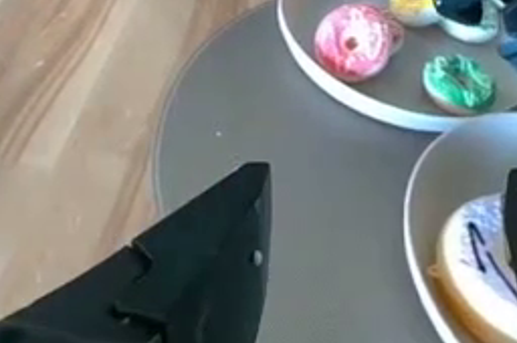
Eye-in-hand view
> So in this shot, is the pink-iced donut right or left of the larger plate @ 503,142?
left
> Is the pink-iced donut thinner than 1 inch in width? Write 1 for yes and 0 for no.
0
> With respect to the image's vertical axis, is the larger plate @ 503,142 displaced down or up from the pink-iced donut?
down
